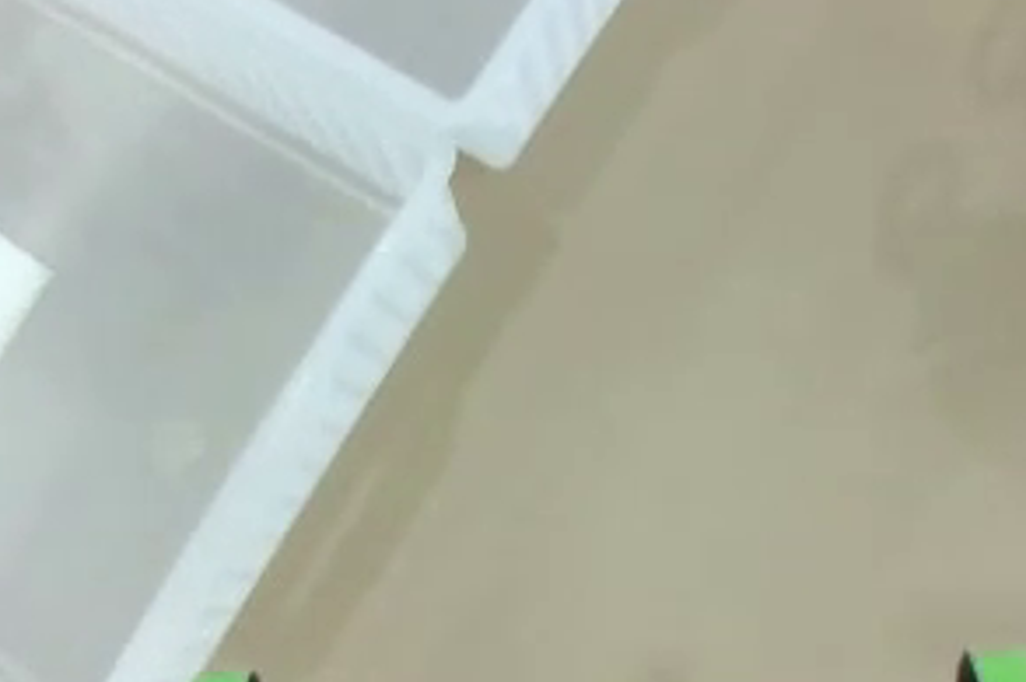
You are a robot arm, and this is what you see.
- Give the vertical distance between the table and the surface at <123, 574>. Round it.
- Approximately 0.00 metres.
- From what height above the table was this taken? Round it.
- Approximately 0.35 metres.
